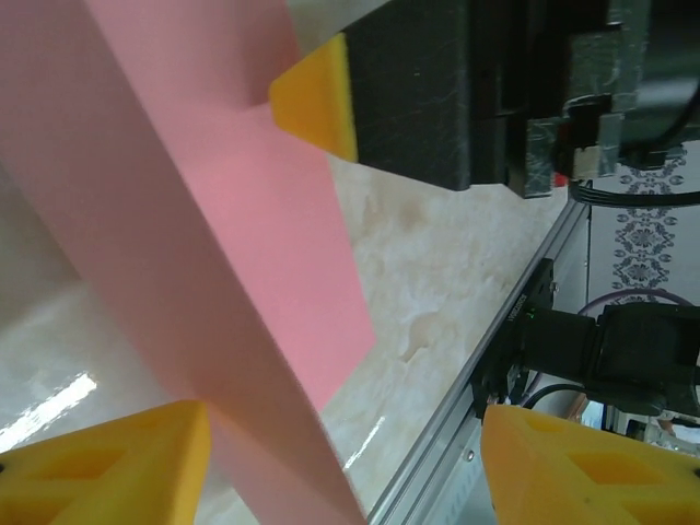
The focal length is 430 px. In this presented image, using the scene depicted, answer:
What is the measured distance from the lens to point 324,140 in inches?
4.57

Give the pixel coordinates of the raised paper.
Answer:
(220, 252)

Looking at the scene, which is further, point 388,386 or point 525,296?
point 525,296

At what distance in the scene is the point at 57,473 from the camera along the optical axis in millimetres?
67

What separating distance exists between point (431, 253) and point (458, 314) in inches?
2.79

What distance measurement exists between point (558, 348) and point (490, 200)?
5.78 inches

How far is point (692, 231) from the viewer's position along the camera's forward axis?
558 millimetres

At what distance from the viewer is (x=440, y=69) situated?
0.102 metres

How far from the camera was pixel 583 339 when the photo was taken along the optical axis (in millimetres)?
358

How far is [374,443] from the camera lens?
0.252 meters

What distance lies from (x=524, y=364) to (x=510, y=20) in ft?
1.207

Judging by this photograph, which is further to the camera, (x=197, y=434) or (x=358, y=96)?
(x=358, y=96)

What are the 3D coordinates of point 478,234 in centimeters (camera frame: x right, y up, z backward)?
(10.4, 2.4, -32.9)

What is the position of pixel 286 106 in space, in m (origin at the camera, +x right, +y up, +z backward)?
(-0.015, 0.043, -0.117)

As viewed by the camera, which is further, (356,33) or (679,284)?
(679,284)

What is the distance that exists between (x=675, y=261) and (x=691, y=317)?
0.349 meters

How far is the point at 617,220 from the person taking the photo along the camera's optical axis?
1.997ft

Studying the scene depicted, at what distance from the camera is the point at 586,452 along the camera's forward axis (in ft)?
0.229
